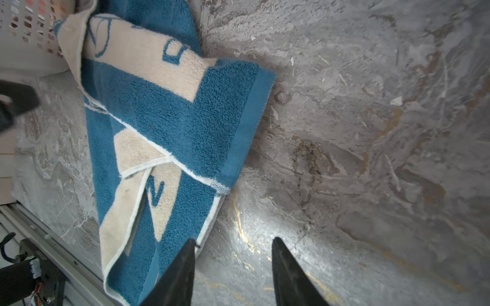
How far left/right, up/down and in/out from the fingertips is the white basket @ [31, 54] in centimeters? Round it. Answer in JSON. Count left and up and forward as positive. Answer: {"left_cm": 31, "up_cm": 9, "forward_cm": 24}
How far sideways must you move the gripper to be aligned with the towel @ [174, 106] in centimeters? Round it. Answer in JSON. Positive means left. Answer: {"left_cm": 5}
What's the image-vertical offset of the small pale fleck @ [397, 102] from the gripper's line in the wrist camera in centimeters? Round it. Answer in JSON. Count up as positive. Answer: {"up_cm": 6}
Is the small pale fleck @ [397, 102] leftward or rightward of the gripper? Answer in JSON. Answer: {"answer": "right"}
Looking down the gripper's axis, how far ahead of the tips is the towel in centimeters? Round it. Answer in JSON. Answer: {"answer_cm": 8}
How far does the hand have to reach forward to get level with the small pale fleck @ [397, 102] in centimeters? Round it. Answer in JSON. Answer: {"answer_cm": 5}
